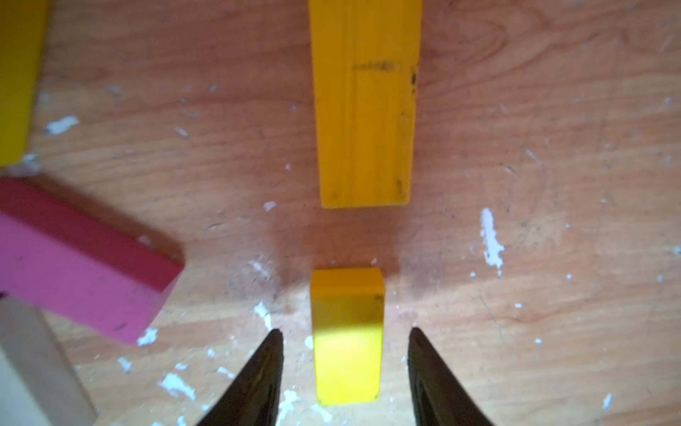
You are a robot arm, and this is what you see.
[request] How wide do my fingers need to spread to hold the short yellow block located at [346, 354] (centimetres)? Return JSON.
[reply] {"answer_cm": 2.7}
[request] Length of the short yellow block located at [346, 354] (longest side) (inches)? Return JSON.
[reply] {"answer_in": 2.2}
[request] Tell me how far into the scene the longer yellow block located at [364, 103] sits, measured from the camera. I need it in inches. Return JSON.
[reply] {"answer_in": 2.7}
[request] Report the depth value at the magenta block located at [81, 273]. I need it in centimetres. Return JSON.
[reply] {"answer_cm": 7.7}
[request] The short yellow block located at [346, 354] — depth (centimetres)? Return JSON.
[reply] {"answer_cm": 9.4}
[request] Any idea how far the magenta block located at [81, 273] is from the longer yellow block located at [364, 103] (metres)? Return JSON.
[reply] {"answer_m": 0.104}
